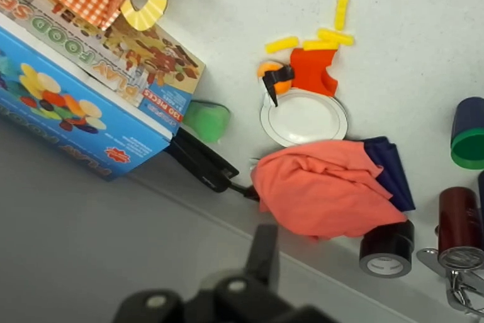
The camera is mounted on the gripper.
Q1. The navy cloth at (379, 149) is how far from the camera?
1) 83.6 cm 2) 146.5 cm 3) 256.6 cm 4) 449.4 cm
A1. 1) 83.6 cm

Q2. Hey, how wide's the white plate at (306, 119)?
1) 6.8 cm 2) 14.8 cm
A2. 2) 14.8 cm

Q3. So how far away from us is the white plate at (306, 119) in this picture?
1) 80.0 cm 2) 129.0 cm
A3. 1) 80.0 cm

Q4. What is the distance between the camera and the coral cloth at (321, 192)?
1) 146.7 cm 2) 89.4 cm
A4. 2) 89.4 cm

